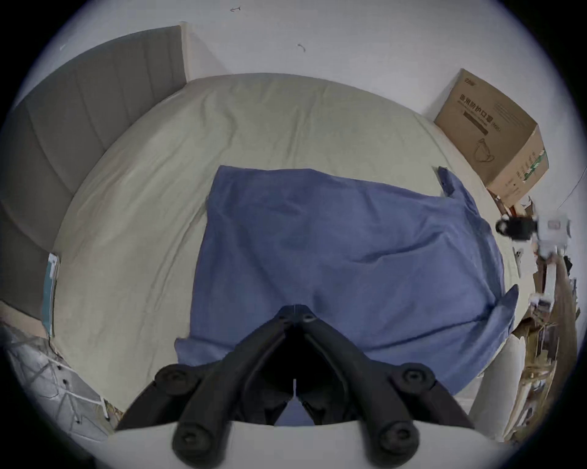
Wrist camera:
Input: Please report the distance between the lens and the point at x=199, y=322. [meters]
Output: about 0.142 m
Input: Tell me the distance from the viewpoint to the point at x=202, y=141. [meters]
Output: about 0.269 m
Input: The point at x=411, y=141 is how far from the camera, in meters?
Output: about 0.402 m
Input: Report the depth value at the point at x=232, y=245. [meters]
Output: about 0.185 m
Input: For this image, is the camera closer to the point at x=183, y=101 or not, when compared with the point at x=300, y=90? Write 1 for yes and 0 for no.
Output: 1
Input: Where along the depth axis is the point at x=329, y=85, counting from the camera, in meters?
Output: about 0.580 m
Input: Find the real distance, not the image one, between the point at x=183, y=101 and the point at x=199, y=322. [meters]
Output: about 0.640 m
